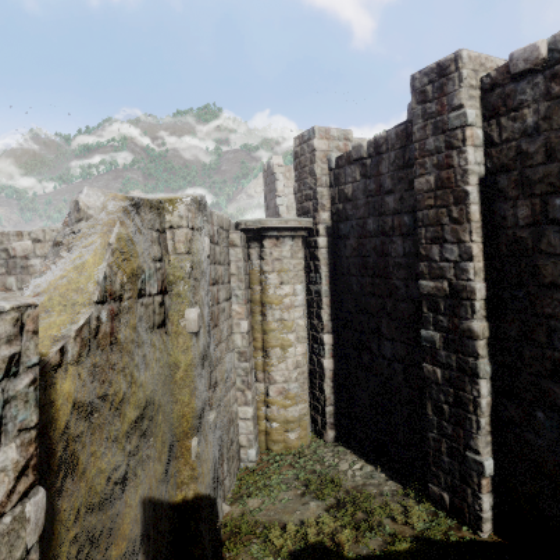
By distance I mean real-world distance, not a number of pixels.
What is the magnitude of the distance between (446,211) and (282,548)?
6700 mm

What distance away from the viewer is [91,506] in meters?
3.79

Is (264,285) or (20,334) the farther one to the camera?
(264,285)

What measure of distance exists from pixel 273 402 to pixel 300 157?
22.5 ft

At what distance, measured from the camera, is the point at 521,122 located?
7084 mm

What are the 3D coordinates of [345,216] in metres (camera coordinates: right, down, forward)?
(1.71, -1.68, 11.60)

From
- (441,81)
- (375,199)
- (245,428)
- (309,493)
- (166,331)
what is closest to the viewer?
(166,331)

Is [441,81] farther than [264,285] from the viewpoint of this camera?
No

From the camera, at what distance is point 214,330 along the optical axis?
8.99 m

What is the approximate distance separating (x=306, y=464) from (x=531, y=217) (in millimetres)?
7563

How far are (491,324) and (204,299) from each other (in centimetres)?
490

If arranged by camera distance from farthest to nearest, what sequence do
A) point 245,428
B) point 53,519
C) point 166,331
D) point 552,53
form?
point 245,428, point 552,53, point 166,331, point 53,519

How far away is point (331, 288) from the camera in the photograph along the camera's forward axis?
12191 mm

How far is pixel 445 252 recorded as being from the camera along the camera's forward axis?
26.7ft

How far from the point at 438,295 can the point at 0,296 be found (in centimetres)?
734

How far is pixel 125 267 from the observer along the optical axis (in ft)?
15.0

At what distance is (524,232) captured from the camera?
717 cm

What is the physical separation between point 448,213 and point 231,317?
214 inches

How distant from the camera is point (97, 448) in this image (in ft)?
12.8

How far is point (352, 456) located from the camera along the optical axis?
11.3 m

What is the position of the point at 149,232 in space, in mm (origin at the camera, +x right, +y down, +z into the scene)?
(-1601, -583, 5434)

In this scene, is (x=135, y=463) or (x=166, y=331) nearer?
(x=135, y=463)

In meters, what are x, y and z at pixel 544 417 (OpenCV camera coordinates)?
(4.16, 2.16, 7.08)
